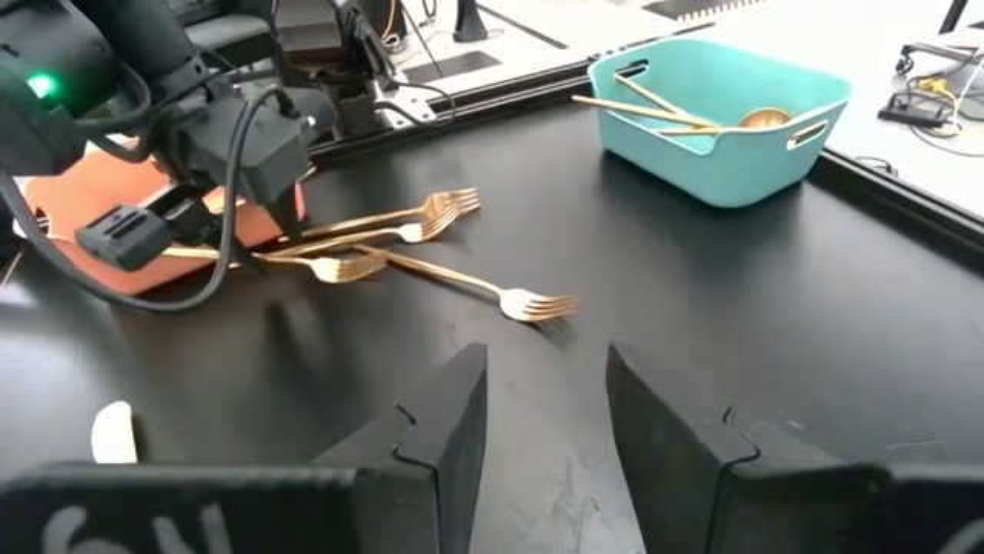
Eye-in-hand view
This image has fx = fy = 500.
What distance is the teal bin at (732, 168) from the robot's fingertips?
Answer:
35.3 centimetres
How far should I advance the hand so its fingertips are level with the gold utensil at (531, 308)?
Answer:
23.3 centimetres
Compute the x-y correction (tool frame, no approach) needed to point the gripper at the white-handled knife.
Answer:
left 24.1 centimetres, then down 13.9 centimetres
Along the approach vector, what's the offset from the TCP to the white-handled knife?
Answer:
14.4 centimetres
In order to align with the gold fork at (332, 270), should the arm translate left or right?
Answer:
left
How far is it, along the gripper's heading, from the fingertips to the gold fork at (332, 270)?
Answer:
28.5 centimetres
